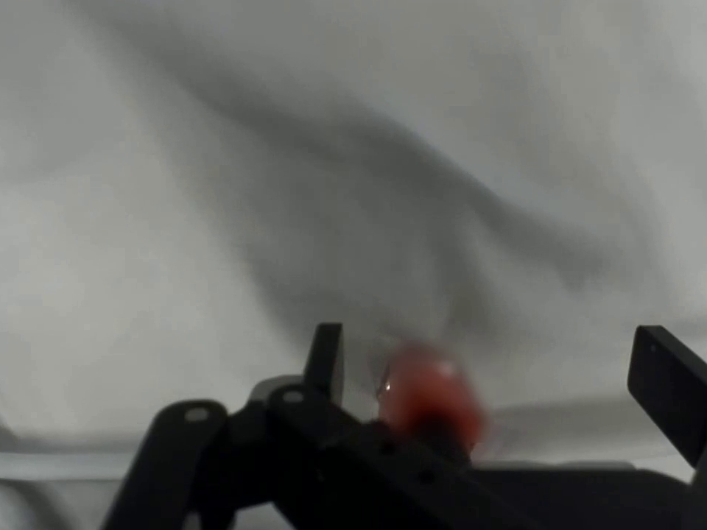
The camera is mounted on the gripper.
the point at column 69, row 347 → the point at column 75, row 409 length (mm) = 25
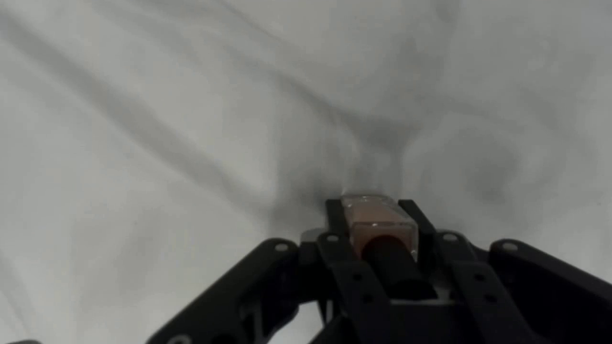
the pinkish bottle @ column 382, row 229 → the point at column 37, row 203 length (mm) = 171
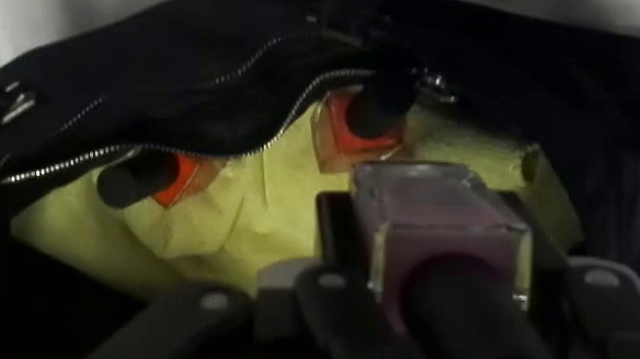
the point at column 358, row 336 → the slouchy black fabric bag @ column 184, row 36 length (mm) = 172
